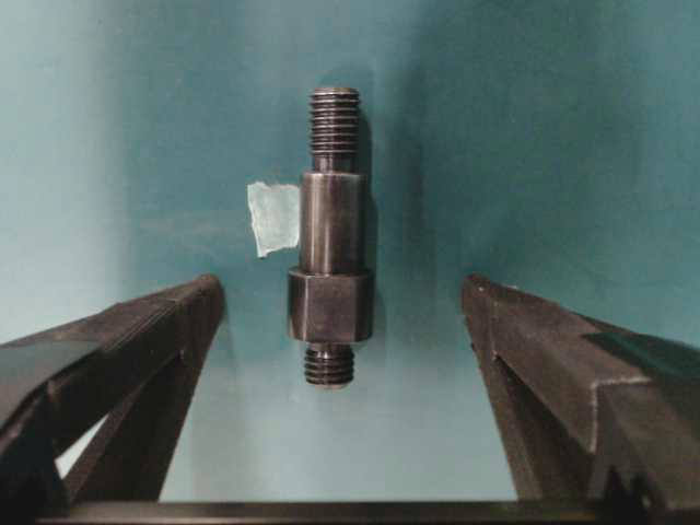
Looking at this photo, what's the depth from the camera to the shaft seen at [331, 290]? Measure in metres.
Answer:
0.144 metres from the camera.
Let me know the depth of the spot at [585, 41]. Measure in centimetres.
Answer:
14.8 centimetres or so.
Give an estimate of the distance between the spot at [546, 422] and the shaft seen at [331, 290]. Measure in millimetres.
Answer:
About 49 millimetres, straight-line.
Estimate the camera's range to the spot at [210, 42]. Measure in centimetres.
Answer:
It's 14.6 centimetres away.
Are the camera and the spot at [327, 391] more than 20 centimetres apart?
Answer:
No.
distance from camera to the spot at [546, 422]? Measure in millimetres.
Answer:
Estimated at 121 millimetres.
